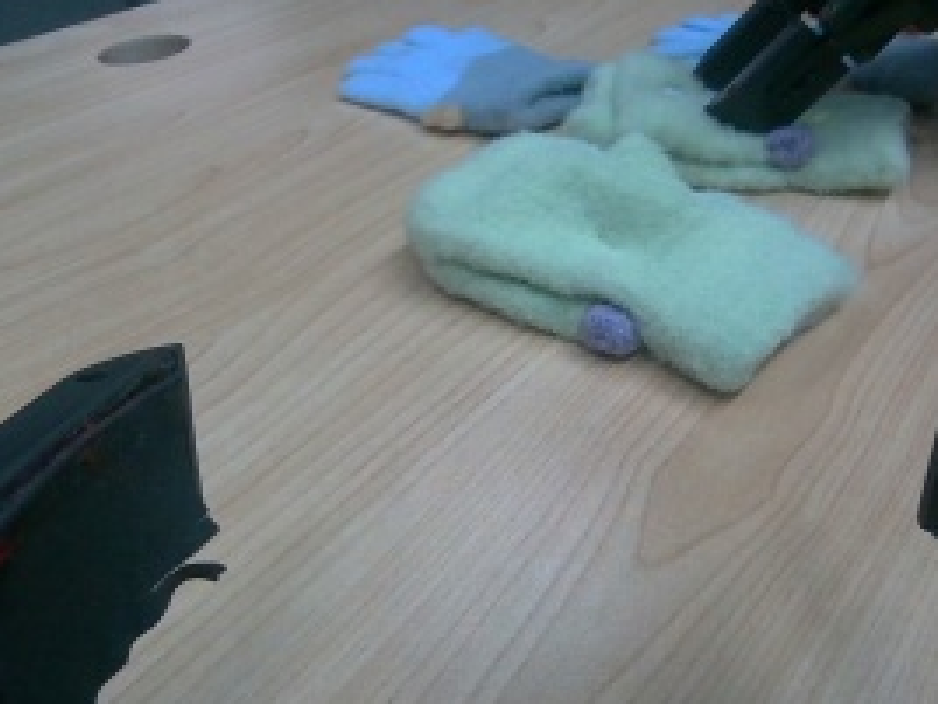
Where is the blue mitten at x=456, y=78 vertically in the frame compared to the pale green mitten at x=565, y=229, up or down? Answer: up
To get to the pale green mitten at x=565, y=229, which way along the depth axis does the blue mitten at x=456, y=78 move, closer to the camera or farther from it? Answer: closer
